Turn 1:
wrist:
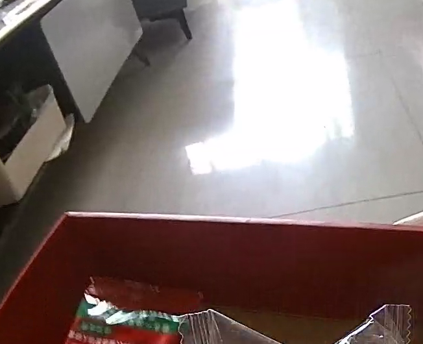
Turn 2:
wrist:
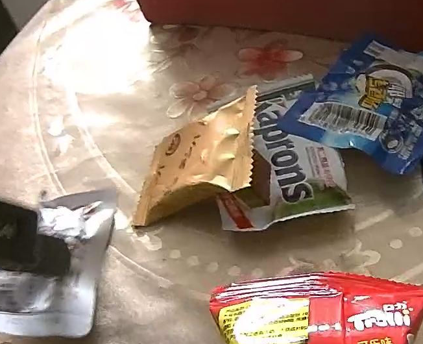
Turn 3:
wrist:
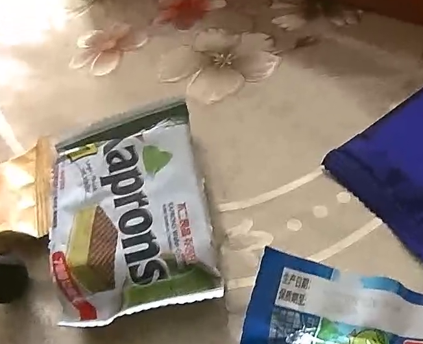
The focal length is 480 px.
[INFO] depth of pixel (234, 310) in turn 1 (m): 0.29
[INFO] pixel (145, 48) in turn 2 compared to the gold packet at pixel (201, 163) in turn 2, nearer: gold packet at pixel (201, 163) in turn 2
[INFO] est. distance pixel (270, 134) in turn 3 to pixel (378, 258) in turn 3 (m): 0.07
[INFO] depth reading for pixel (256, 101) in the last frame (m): 0.21
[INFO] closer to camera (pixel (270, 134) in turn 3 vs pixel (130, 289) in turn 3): pixel (130, 289) in turn 3
